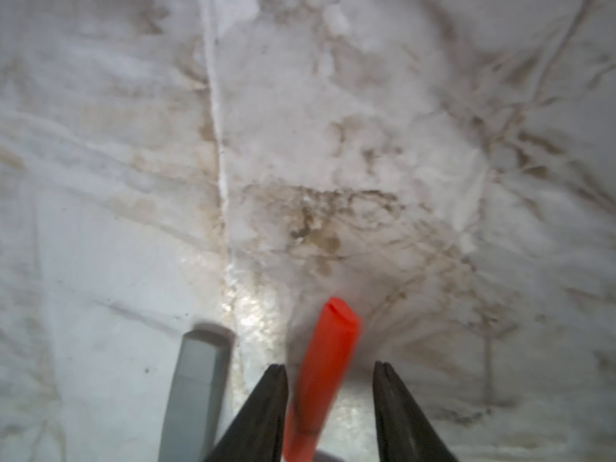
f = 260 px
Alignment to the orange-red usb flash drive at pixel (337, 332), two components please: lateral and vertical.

1 mm to the right, 16 mm up

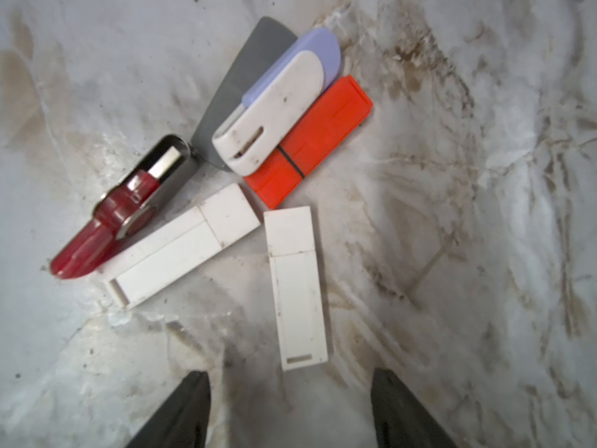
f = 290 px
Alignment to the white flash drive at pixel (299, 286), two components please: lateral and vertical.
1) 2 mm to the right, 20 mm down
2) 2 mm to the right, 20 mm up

2

